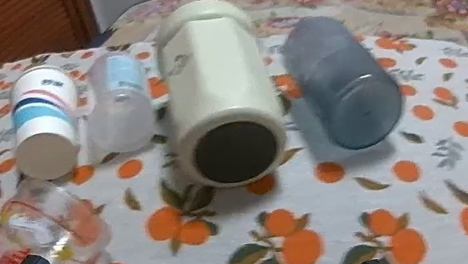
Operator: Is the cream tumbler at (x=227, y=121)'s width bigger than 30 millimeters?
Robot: Yes.
